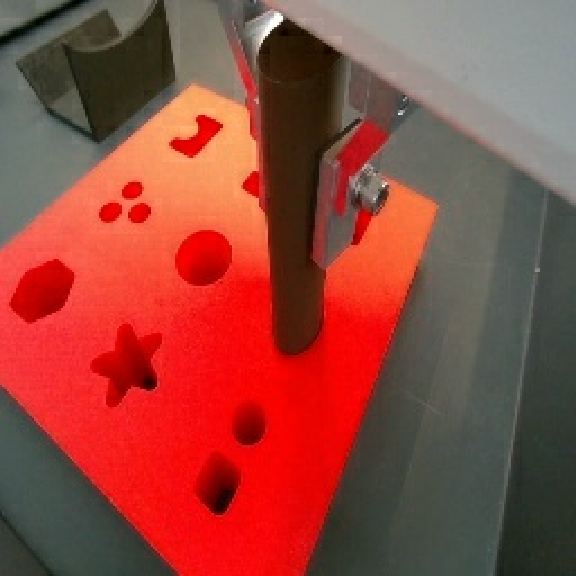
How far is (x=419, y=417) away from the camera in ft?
0.746

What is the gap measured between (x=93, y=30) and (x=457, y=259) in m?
0.441

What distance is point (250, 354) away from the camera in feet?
0.625

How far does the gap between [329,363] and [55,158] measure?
12.67 inches

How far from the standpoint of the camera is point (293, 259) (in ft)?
0.485

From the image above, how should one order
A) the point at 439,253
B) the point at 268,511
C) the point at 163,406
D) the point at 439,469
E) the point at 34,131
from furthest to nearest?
the point at 34,131 → the point at 439,253 → the point at 439,469 → the point at 163,406 → the point at 268,511

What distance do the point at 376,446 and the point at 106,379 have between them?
15.9 cm

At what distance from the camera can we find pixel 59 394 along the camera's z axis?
0.581ft

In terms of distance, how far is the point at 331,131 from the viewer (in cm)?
11.3

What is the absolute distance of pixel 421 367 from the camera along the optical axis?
244mm

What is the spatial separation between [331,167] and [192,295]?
123 millimetres

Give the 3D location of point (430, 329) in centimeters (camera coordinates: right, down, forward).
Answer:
(11.0, 2.2, 25.9)

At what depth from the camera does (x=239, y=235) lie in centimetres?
23.2

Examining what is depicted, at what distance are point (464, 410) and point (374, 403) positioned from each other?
0.059m

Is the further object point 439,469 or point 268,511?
point 439,469

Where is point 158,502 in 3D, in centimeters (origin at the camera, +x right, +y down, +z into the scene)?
(-5.4, 7.0, 15.5)

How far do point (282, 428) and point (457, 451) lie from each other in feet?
0.397

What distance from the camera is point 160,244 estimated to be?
22.7 centimetres

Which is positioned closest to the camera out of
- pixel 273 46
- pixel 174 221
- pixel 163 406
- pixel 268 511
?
pixel 273 46

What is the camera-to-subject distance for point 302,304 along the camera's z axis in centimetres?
16.8

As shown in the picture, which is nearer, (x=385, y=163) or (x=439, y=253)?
(x=439, y=253)

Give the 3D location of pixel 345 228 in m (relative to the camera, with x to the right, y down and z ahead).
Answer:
(0.025, -0.018, 0.138)
